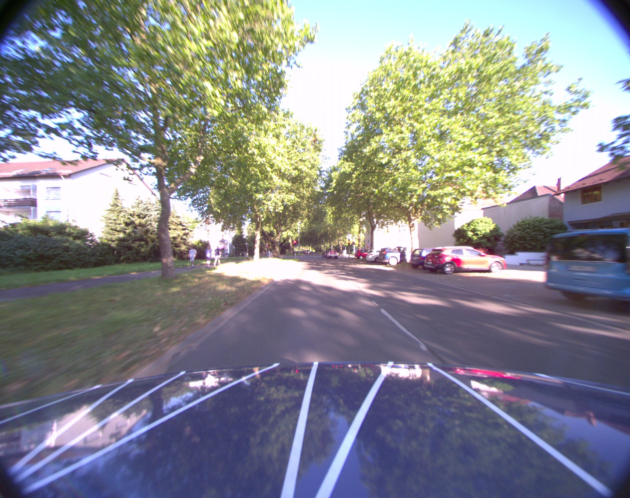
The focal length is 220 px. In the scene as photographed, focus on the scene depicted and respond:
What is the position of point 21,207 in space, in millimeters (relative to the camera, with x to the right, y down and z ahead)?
(-33336, -5021, 25057)

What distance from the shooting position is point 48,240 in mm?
17338

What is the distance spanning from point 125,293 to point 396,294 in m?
9.40

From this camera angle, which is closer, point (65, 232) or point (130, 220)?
point (65, 232)

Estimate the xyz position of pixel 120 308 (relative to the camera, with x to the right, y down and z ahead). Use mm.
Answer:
(-5010, 1460, 5669)

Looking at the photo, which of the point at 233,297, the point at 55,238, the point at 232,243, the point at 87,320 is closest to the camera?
the point at 87,320

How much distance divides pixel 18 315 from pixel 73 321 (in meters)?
1.59

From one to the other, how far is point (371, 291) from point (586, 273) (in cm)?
555

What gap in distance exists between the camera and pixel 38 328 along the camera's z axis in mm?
4245

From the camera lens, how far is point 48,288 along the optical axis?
8.98 m

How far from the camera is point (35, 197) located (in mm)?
25126

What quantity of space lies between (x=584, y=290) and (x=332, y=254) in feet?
105

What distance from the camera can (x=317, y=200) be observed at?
23.6m

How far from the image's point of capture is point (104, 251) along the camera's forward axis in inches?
943

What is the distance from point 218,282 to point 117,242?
23.5 metres

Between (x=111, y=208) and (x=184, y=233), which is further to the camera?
(x=184, y=233)

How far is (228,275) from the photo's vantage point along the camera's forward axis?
13.1m

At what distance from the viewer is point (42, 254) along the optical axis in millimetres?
16605

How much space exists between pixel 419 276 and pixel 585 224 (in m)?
13.7

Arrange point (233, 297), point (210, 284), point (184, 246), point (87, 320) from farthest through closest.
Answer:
1. point (184, 246)
2. point (210, 284)
3. point (233, 297)
4. point (87, 320)

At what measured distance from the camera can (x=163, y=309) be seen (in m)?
5.67

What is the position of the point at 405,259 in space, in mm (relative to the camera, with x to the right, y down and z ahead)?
(7645, 690, 19044)

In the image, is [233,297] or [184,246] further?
[184,246]
